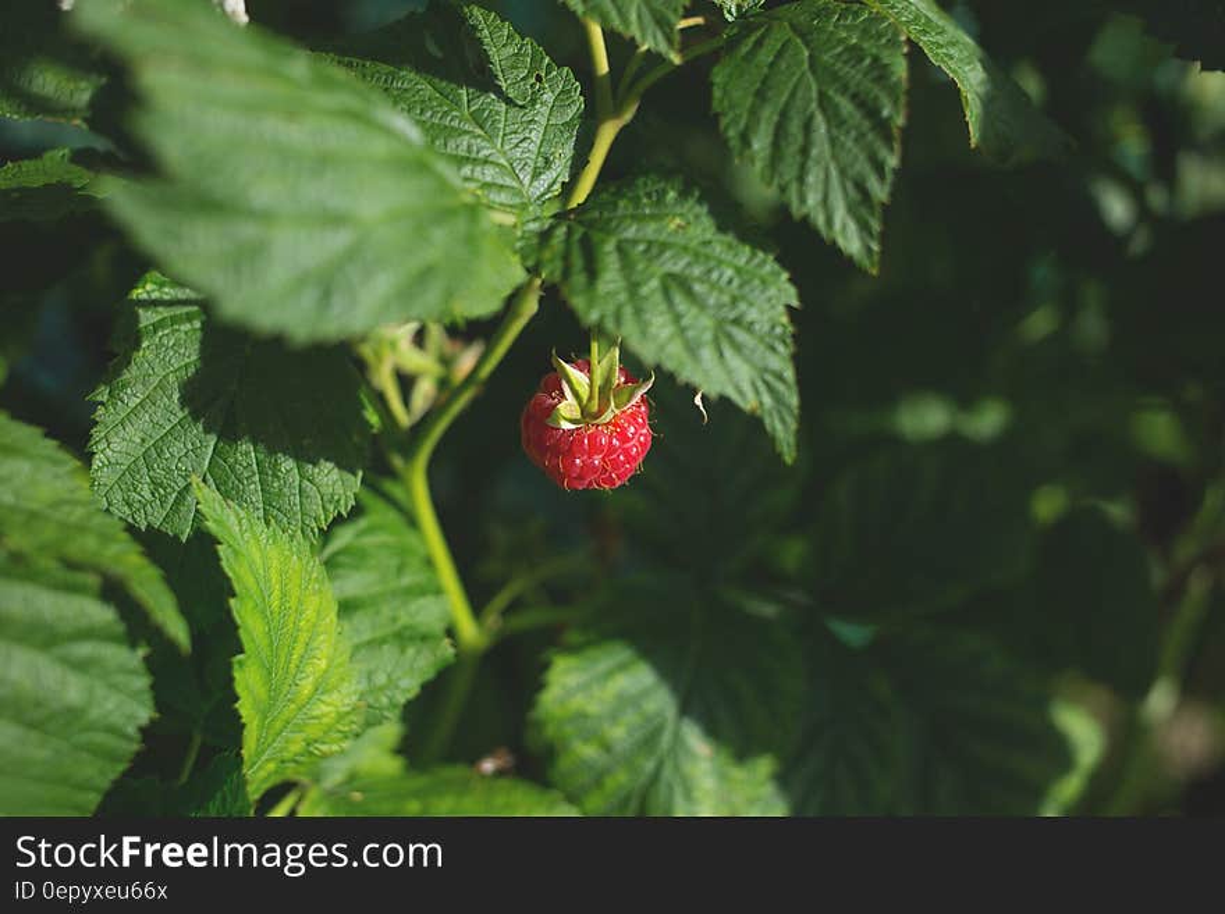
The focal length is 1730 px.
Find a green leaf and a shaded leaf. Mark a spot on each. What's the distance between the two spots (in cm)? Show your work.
Green leaf: pixel (283, 648), depth ≈ 23.1 cm
Shaded leaf: pixel (682, 294), depth ≈ 21.6 cm
Gap in the image plane ≈ 7.0 cm
Depth gap = 23.1 - 21.6 = 1.5 cm
Straight-line distance = √(gap in the image plane² + depth gap²) = √(7.0² + 1.5²) = 7.2 cm
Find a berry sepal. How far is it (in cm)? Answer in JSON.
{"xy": [595, 391], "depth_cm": 23.7}
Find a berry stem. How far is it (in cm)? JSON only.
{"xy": [426, 450], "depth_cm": 26.0}
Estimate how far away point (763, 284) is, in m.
0.220
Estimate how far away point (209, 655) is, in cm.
25.2
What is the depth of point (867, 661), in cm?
32.2
